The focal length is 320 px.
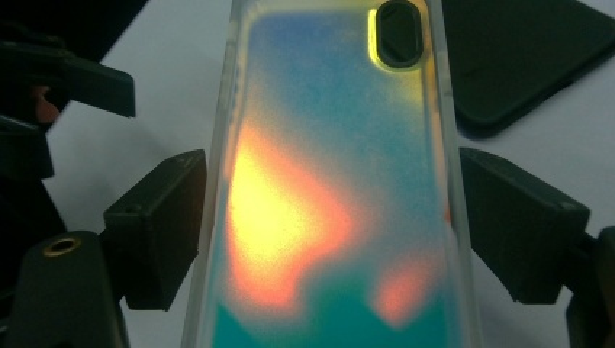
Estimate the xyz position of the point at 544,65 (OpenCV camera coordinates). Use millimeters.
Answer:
(111, -50, 145)

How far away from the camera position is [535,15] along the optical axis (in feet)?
0.51

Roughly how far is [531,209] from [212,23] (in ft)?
1.07

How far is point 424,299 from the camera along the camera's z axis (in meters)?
0.07

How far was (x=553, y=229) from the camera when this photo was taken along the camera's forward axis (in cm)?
6.6

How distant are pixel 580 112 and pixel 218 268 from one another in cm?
16.6

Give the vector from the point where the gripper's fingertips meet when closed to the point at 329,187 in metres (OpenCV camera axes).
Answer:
(-0.003, -0.003, -0.030)

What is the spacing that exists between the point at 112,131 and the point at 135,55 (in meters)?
0.10

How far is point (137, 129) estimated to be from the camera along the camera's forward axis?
307 millimetres

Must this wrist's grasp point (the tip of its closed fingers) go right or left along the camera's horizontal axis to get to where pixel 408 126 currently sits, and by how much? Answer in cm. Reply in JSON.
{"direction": "right", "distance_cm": 1.9}

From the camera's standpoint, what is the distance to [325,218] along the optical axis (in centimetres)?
8.0

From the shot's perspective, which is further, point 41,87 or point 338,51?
point 41,87

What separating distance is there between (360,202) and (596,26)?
151mm

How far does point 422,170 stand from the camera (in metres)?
0.08

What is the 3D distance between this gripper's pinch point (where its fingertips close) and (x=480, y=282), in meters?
0.08

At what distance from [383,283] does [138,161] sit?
27.4 cm

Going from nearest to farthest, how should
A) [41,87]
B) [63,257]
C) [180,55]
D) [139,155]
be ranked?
[63,257] < [41,87] < [139,155] < [180,55]

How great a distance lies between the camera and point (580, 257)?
65mm

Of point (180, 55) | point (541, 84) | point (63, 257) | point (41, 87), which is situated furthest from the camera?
point (180, 55)

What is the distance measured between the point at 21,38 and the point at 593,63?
29.2 cm

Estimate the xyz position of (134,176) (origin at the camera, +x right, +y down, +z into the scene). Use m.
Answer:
(-0.155, 0.002, 0.281)

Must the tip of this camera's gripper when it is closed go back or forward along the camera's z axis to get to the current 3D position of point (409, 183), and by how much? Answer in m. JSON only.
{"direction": "back", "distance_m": 0.029}

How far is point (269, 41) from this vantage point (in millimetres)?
98

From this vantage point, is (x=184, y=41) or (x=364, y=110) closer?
(x=364, y=110)

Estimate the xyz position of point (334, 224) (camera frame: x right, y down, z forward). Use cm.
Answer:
(0.7, 1.3, 8.0)

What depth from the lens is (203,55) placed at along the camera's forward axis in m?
0.30

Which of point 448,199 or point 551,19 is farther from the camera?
point 551,19
